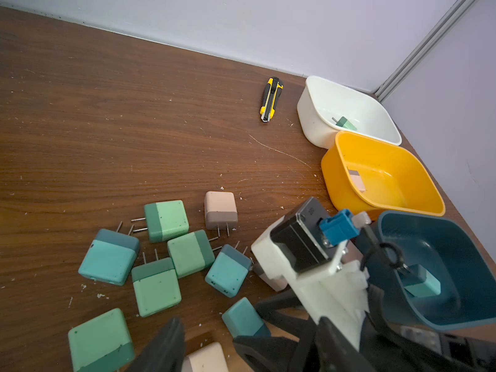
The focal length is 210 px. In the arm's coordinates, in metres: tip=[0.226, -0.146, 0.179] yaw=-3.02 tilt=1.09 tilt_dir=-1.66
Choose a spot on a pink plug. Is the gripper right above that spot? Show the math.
Pink plug: pixel (207, 357)
Going straight down, the gripper lands at: (191, 338)
Offset right in the image ~ 0.012 m
Offset up in the image ~ -0.016 m
Image right, in the arm's axes = (cos(yaw), sin(yaw)) = (cos(-3.02), sin(-3.02)) = (-0.993, -0.121)
Image up, in the arm's axes = (-sin(yaw), cos(yaw)) = (0.121, -0.993)
Move = offset right * image right + offset up * image up = 0.012 * (-0.993, -0.121) + (-0.016) * (0.121, -0.993) = (-0.014, 0.014) m
New position = tip + move = (0.226, -0.146) + (-0.014, 0.014) = (0.212, -0.132) m
Length of the move = sqrt((-0.014)**2 + 0.014**2) = 0.01980 m
Lined up (within 0.02 m)? 0.01980 < 0.02, so yes
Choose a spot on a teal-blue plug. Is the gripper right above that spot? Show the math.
Teal-blue plug: pixel (243, 316)
Going straight down, the gripper lands at: (191, 338)
Offset right in the image ~ 0.044 m
Offset up in the image ~ 0.017 m
Image right, in the arm's axes = (cos(yaw), sin(yaw)) = (cos(-3.02), sin(-3.02)) = (-0.993, -0.121)
Image up, in the arm's axes = (-sin(yaw), cos(yaw)) = (0.121, -0.993)
Move = offset right * image right + offset up * image up = 0.044 * (-0.993, -0.121) + 0.017 * (0.121, -0.993) = (-0.042, -0.022) m
New position = tip + move = (0.226, -0.146) + (-0.042, -0.022) = (0.184, -0.168) m
Length of the move = sqrt((-0.042)**2 + (-0.022)**2) = 0.047 m
Lined up (within 0.02 m)? 0.047 >= 0.02, so no
